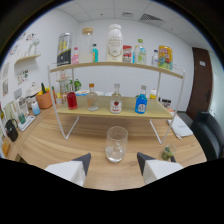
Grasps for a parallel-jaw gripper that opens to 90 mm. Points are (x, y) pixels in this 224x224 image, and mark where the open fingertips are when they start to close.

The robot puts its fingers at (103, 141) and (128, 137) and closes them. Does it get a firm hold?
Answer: Yes

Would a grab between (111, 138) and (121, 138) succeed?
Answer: No

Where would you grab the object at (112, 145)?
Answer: [[103, 139], [130, 141]]

